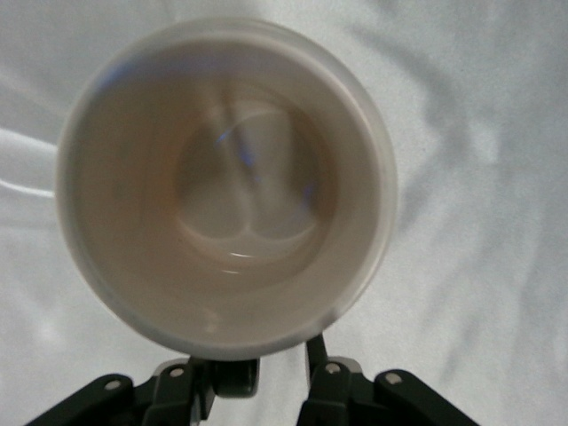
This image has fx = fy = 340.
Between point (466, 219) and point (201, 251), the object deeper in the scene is point (466, 219).
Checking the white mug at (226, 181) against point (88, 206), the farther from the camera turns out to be the white mug at (226, 181).
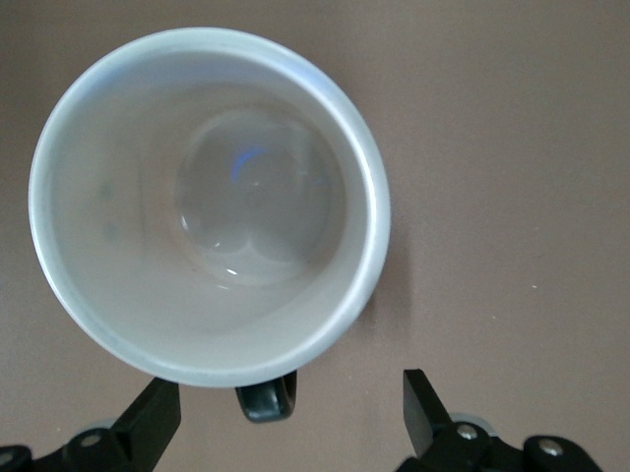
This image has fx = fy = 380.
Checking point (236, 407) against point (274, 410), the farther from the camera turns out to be point (236, 407).
